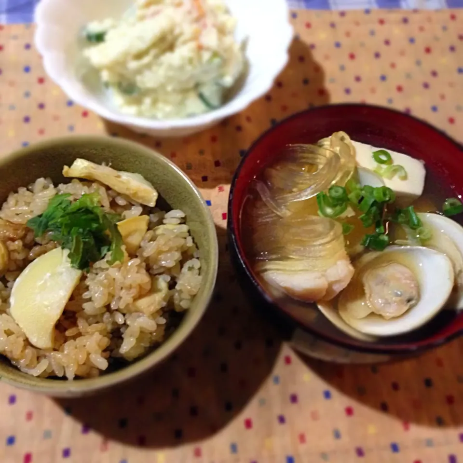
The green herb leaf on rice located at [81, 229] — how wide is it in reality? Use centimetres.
About 4.2 cm across.

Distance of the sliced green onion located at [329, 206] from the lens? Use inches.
It's roughly 13.8 in from the lens.

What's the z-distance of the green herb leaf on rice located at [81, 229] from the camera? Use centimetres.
I'd estimate 32.9 cm.

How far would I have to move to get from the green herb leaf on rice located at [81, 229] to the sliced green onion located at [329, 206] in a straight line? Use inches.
Estimated: 4.8 in.

